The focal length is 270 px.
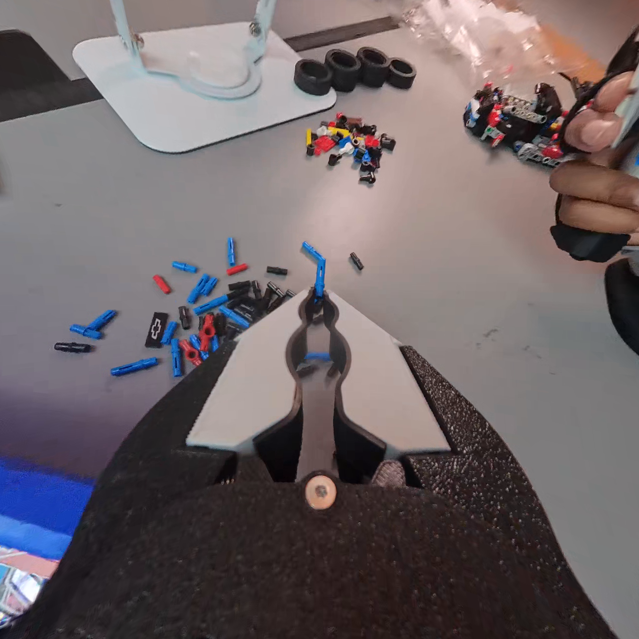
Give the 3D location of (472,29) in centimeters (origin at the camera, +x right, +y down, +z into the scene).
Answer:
(22.7, -42.9, 39.7)

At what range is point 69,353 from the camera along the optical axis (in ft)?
0.527

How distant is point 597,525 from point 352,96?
46.3cm

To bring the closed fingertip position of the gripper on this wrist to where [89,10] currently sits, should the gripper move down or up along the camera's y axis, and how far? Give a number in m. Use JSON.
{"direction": "up", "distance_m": 0.317}

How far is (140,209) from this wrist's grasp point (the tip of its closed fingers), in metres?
0.166

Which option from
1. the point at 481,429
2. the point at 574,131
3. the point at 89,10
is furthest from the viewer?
the point at 89,10

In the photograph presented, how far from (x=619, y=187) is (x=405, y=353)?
0.677 feet

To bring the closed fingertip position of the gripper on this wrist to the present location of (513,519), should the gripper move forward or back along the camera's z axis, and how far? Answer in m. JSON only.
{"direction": "back", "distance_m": 0.101}

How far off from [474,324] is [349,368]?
19.1 cm

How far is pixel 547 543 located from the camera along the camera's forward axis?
1.91 inches

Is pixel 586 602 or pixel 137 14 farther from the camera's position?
pixel 137 14

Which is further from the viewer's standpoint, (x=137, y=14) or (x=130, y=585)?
(x=137, y=14)

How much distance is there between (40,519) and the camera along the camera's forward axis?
2.39 inches

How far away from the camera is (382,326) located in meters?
0.212

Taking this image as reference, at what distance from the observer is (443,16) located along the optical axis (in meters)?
0.397

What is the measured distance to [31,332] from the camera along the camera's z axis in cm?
16.1

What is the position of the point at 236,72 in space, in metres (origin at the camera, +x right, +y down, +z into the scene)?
(-0.087, -0.256, 0.278)

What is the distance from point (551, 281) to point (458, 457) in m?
0.300

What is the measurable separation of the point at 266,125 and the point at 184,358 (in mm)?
244

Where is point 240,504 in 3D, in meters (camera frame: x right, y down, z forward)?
(-0.015, 0.034, 0.050)

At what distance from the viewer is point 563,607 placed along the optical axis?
0.134 ft

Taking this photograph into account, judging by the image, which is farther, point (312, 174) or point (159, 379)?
point (312, 174)

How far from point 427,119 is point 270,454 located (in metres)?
0.421

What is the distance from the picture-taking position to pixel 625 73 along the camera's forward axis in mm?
141

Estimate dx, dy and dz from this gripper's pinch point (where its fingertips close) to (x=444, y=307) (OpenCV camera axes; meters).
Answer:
(0.108, 0.004, 0.079)

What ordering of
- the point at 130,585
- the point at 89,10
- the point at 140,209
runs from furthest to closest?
1. the point at 89,10
2. the point at 140,209
3. the point at 130,585

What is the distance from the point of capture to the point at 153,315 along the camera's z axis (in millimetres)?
176
